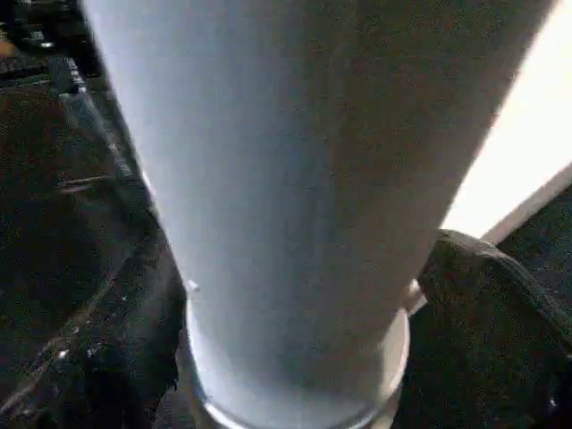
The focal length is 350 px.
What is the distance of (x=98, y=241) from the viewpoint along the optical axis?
0.163 metres

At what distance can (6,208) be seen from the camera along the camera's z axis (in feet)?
0.567

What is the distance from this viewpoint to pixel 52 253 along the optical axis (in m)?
0.158

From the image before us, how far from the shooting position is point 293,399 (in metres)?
0.075

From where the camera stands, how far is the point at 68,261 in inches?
6.14

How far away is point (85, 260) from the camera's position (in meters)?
0.157

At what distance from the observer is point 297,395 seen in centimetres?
7.4

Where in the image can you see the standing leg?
[295, 206]

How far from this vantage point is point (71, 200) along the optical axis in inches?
6.97
